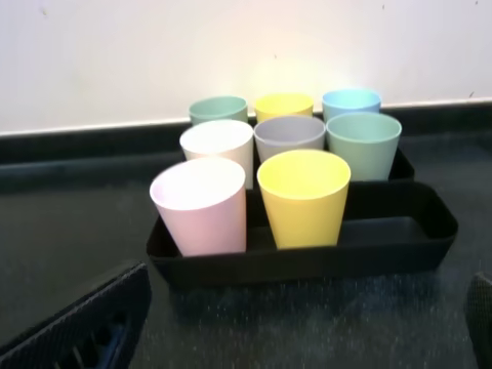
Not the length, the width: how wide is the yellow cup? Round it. 7 cm
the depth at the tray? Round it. 28 cm
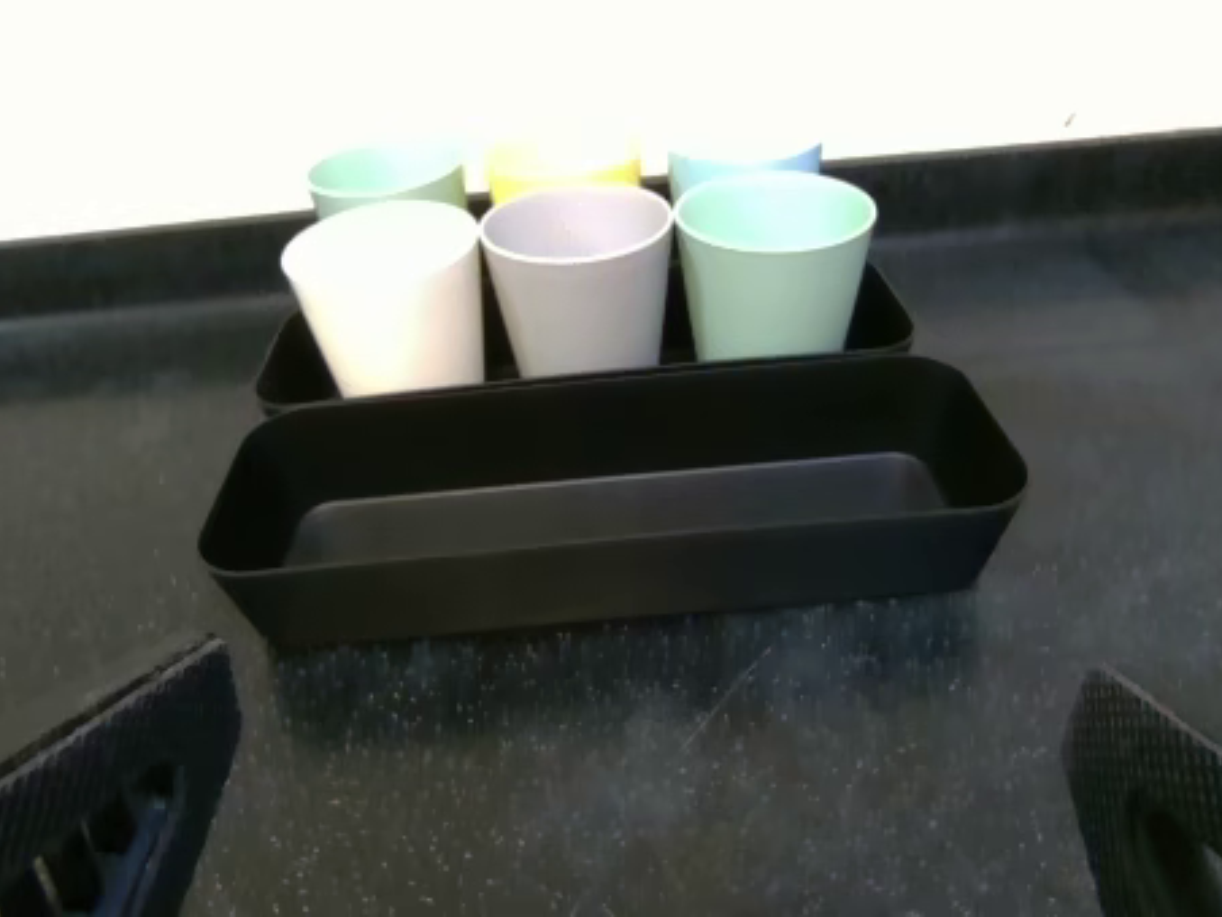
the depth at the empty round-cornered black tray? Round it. 28 cm
